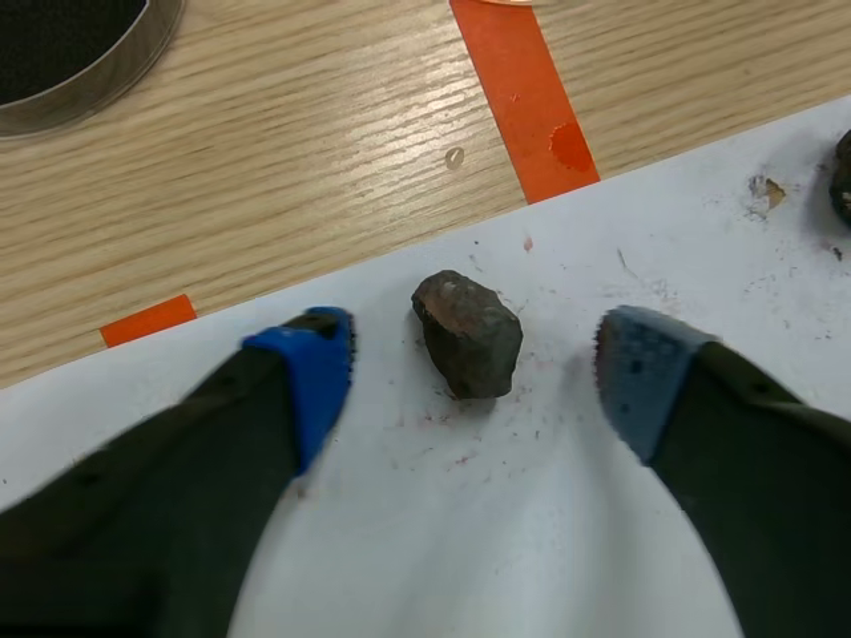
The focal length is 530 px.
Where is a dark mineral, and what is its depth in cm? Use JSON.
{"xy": [468, 334], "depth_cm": 10.1}
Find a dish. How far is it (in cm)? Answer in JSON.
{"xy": [134, 73], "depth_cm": 12.0}
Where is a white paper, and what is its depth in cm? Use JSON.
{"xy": [466, 533], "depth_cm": 11.9}
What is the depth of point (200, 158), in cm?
12.0
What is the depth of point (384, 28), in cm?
12.8
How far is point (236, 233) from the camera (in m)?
0.12
